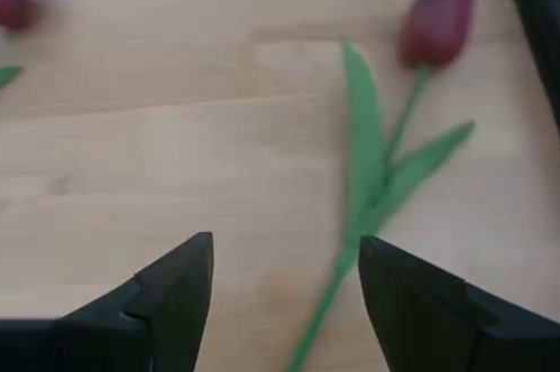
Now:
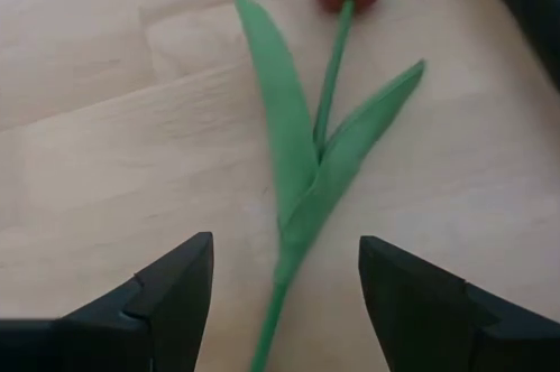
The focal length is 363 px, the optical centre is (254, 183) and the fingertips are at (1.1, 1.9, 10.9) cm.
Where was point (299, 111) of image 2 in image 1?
[374, 144]
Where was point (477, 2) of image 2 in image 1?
[523, 80]
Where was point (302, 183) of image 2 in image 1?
[367, 199]
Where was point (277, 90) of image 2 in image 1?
[361, 124]
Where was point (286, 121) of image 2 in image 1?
[363, 150]
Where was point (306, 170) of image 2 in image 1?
[372, 190]
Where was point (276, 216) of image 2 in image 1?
[344, 221]
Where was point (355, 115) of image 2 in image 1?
[416, 156]
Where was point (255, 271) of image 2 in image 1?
[321, 257]
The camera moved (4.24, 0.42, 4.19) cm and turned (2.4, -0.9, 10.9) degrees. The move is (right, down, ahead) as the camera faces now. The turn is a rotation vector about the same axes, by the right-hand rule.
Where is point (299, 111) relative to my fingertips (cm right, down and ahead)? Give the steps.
In image 1: (374, 144)
Lens distortion: small
With the camera's turn undone = (374, 144) rotated by (-2.4, 0.9, -10.9) degrees = (372, 137)
Parallax in x = 372 - 299 = 73 px
Pixels from centre = 372 - 254 = 118 px
Depth = (focal length × move right - pixels from centre × move ahead) / parallax = (363 × 4.24 - 118 × 4.19) / 73 = (1539.12 - 494.42) / 73 = 1044.7 / 73 = 14.3 cm
Right of the camera = (x - centre x) × depth / focal length = (299 - 254) × 14.3 / 363 = 1.8 cm
Down from the camera = (y - centre y) × depth / focal length = (111 - 183) × 14.3 / 363 = -2.8 cm
From the fingertips = (right, down, depth) - fingertips = (1.8, -2.8, 14.3) - (1.1, 1.9, 10.9) = (0.7, -4.7, 3.4) cm
If I closed now, would that point be between the fingertips? no
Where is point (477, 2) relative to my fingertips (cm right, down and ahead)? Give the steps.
In image 1: (523, 80)
Lens distortion: small
With the camera's turn undone = (523, 80) rotated by (-2.4, 0.9, -10.9) degrees = (505, 46)
Parallax in y = 46 - 2 = 44 px
Pixels from centre = 46 - 183 = -137 px
Depth = (focal length × move down - pixels from centre × move ahead) / parallax = (363 × 0.42 - (-137) × 4.19) / 44 = (152.46 - (-574.03)) / 44 = 726.49 / 44 = 16.5 cm
Right of the camera ≈ 10.3 cm
Down from the camera ≈ -8.3 cm
From the fingertips = (right, down, depth) - fingertips = (10.3, -8.3, 16.5) - (1.1, 1.9, 10.9) = (9.2, -10.2, 5.6) cm
If I closed now, would that point be between the fingertips? no
